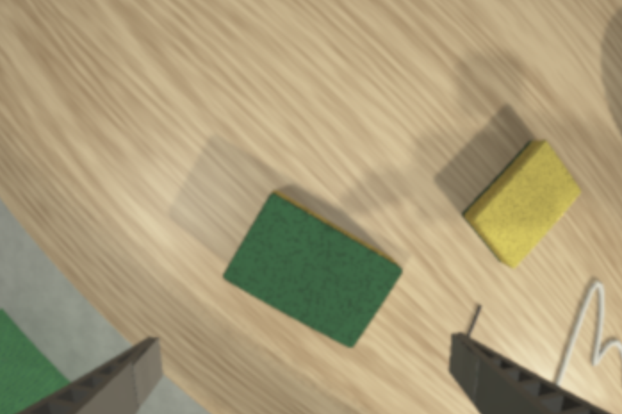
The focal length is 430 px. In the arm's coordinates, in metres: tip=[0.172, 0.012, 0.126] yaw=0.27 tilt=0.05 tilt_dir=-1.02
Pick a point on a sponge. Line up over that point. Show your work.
Sponge: pixel (312, 270)
Spot straight below the gripper: (300, 247)
Offset right in the image ~ 0.008 m
Offset up in the image ~ -0.017 m
Image right, in the arm's axes = (cos(yaw), sin(yaw)) = (cos(0.27), sin(0.27)) = (0.964, 0.267)
Image up, in the arm's axes = (-sin(yaw), cos(yaw)) = (-0.267, 0.964)
Move = offset right * image right + offset up * image up = 0.008 * (0.964, 0.267) + (-0.017) * (-0.267, 0.964) = (0.012, -0.014) m
New position = tip + move = (0.172, 0.012) + (0.012, -0.014) = (0.184, -0.002) m
Distance to move = sqrt(0.012**2 + (-0.014)**2) = 0.018 m
Lined up to begin with (within 0.02 m)? 0.018 < 0.02, so yes
